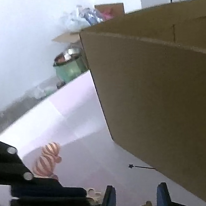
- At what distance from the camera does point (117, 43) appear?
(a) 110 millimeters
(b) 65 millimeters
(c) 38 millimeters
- a
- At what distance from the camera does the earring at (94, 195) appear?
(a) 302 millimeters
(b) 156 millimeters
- b
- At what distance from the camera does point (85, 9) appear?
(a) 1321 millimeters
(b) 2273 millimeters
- a
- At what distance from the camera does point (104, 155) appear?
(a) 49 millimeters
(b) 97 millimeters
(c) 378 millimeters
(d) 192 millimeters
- d
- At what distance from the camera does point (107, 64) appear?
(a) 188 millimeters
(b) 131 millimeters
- b
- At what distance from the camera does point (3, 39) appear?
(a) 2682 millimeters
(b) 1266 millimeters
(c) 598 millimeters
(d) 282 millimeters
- b
